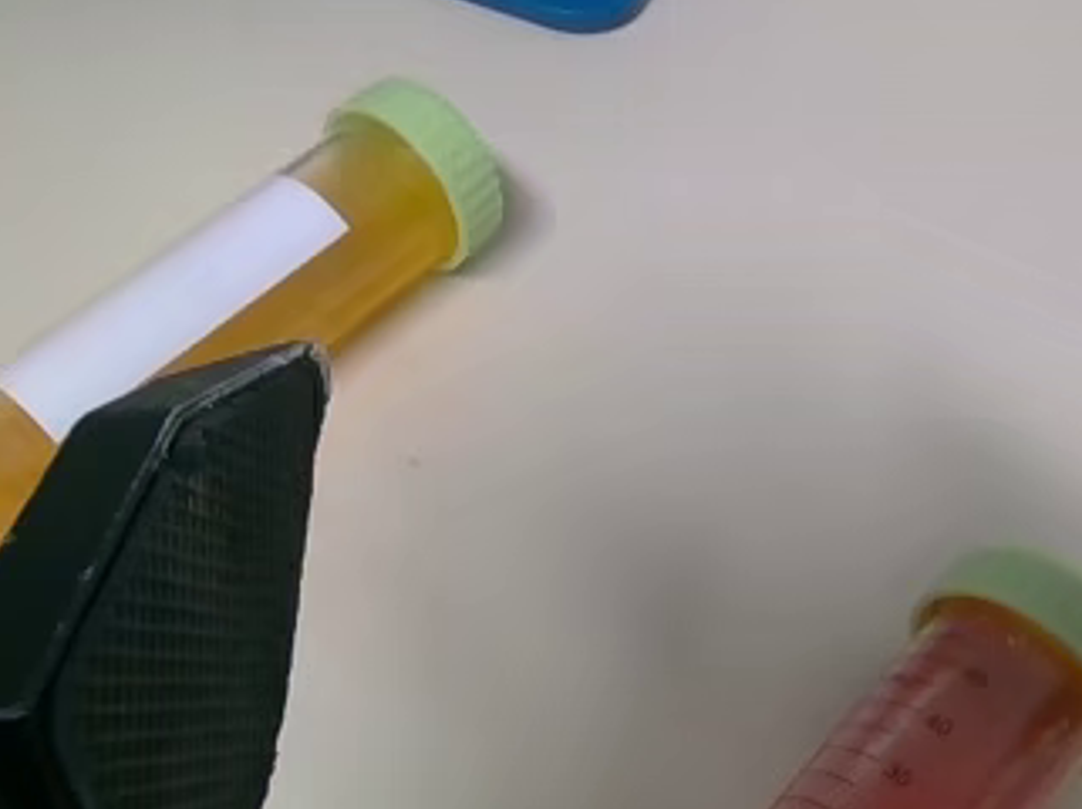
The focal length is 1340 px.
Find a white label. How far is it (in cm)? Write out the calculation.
Position in the image: (234, 261)
Endpoints: (24, 408), (322, 198)
Size in the image = √((322 − 24)² + (408 − 198)²) = 365 px
Real size ≈ 5.7 cm
Depth = focal length × real size ÷ size in the image = 1340 × 5.7 ÷ 365 = 20.9 cm
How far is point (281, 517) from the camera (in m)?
0.094
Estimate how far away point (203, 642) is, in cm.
7.6
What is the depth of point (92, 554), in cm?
6.7
